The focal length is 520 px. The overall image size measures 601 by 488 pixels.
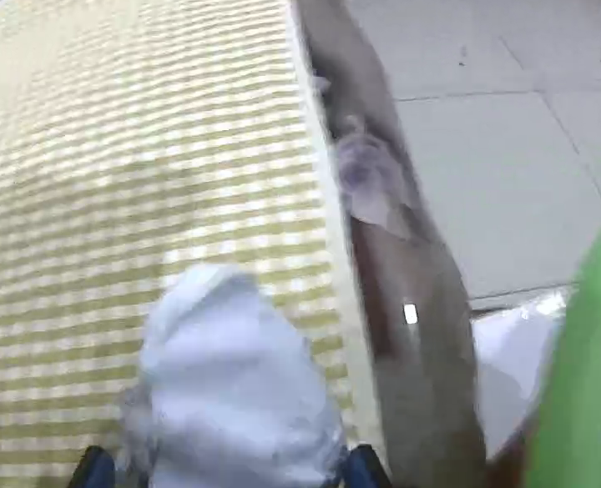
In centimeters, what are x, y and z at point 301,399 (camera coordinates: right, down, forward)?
(0.1, 3.5, 11.4)

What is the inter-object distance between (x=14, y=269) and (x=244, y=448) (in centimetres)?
15.7

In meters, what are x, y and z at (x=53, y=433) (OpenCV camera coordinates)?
(-0.088, 0.067, 0.160)

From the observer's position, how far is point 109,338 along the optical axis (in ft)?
0.587

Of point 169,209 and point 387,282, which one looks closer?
point 387,282

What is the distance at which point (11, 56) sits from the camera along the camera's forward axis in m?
0.321

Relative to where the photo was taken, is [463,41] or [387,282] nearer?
[387,282]

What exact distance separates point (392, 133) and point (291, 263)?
0.098 metres

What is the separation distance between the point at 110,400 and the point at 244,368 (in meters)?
0.078

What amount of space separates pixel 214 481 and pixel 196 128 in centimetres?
17.1

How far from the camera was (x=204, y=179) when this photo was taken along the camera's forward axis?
21.6 centimetres

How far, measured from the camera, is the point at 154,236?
7.96 inches

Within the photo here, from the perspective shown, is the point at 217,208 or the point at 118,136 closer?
the point at 217,208

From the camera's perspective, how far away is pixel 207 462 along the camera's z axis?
0.104 m

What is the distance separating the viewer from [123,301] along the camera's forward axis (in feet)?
0.614

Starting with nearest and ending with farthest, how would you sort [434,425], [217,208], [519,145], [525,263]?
[434,425]
[217,208]
[525,263]
[519,145]

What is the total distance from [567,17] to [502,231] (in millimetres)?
1054

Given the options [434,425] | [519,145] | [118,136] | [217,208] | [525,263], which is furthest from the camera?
[519,145]

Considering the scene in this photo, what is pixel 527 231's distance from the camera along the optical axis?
105.2cm

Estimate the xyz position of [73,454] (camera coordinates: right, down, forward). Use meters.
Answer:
(-0.078, 0.072, 0.155)

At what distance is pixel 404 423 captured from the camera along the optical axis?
0.149 metres

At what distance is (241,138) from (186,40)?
0.330 ft

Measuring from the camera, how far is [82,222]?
214mm
